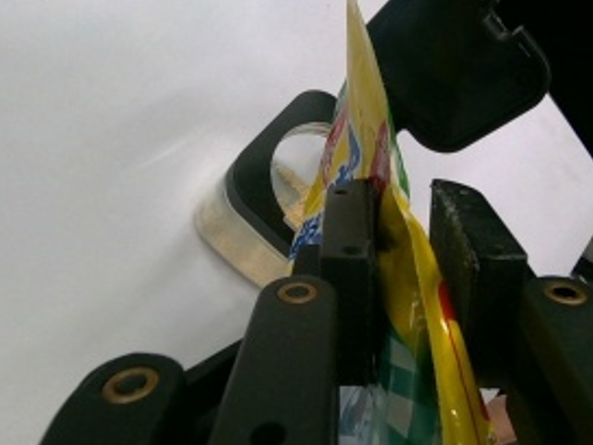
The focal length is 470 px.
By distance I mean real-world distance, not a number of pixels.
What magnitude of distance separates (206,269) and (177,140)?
7.5 centimetres

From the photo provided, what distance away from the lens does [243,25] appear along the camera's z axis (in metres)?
0.313

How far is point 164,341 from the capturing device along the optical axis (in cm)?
25.2

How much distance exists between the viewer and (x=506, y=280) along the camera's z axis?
0.074m

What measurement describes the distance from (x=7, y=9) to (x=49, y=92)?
0.155 feet

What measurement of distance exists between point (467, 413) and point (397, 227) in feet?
0.128

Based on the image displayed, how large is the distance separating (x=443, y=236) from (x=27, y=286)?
21.1 centimetres

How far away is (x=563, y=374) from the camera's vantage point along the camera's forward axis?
0.187 ft

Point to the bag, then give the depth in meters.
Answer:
[371, 160], 0.119 meters

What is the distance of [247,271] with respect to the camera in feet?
0.877

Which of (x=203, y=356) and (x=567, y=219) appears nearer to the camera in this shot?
(x=203, y=356)

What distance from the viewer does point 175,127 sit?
0.918 ft

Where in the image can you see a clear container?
[251, 197]

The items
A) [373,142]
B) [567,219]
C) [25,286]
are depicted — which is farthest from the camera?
[567,219]

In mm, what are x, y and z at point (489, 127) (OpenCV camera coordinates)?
(87, -43, 203)

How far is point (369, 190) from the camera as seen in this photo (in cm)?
11.0

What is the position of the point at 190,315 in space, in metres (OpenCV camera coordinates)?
(-0.055, 0.049, 0.260)

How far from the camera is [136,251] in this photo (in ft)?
0.843

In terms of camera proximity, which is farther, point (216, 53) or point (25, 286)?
point (216, 53)
